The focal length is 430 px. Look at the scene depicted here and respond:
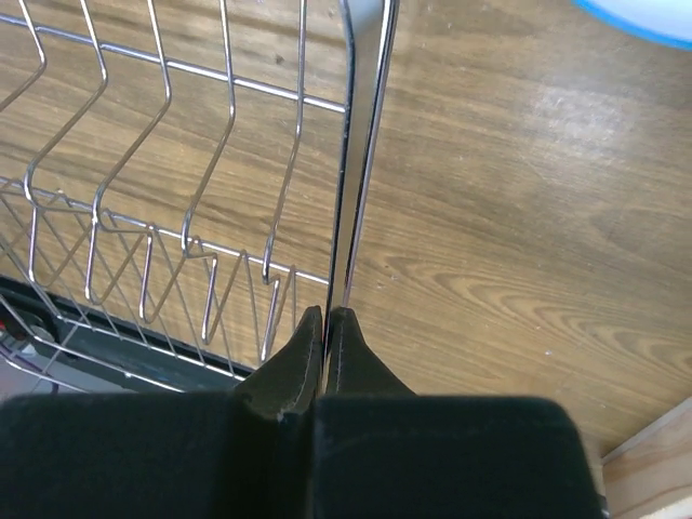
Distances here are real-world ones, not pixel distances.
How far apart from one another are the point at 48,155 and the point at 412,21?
25.0 centimetres

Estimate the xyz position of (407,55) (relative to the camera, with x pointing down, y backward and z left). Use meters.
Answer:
(-0.085, -0.174, -0.024)

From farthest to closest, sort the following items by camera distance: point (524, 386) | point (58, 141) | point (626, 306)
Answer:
point (524, 386) > point (58, 141) > point (626, 306)

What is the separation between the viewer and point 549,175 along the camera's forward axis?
19.1 cm

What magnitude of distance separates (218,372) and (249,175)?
0.233m

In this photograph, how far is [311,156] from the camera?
22.0cm

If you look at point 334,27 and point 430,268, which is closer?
point 334,27

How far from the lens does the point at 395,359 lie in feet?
1.047

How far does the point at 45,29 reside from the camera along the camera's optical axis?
214 millimetres

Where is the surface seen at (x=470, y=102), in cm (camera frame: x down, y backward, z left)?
(-6.8, -17.9, -5.2)

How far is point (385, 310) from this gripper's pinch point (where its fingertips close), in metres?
0.140

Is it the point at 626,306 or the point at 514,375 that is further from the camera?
the point at 514,375

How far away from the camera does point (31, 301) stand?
0.422 metres

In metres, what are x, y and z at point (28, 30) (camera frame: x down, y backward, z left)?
(-0.119, -0.217, 0.165)

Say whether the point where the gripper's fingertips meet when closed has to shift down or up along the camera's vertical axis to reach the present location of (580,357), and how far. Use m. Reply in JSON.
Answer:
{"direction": "down", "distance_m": 0.040}

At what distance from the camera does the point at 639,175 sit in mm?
179

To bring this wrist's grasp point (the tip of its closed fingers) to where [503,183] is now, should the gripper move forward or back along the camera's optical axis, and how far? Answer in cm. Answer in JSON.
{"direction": "forward", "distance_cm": 5.1}

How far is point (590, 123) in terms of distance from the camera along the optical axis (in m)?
0.171

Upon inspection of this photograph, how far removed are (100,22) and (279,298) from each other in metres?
0.190

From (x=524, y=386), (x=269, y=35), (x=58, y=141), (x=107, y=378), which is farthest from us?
(x=107, y=378)

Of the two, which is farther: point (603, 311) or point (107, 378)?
point (107, 378)

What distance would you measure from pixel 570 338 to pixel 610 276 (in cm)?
5.4

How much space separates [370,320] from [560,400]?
14.6 centimetres

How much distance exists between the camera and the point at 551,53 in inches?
6.24

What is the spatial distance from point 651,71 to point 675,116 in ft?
0.070

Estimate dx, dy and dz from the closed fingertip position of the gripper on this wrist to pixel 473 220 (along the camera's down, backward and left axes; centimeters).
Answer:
(-4.1, -6.9, -7.0)

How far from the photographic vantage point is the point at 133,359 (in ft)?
1.445
